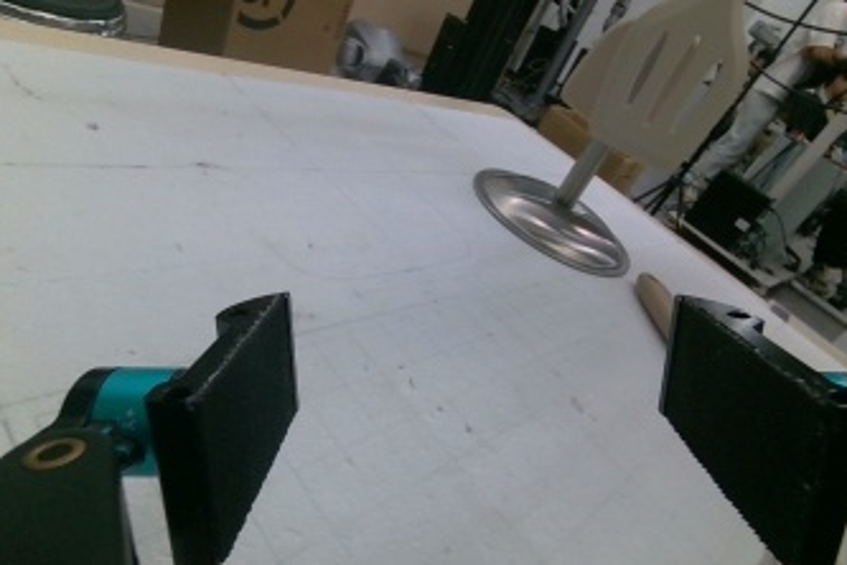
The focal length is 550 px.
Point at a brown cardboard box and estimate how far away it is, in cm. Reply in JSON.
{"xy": [278, 31], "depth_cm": 172.2}
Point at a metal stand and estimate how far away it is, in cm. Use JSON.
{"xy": [540, 212], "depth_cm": 44.1}
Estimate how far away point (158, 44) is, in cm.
174.6
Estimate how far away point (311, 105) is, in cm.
43.4
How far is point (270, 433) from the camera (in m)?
0.09
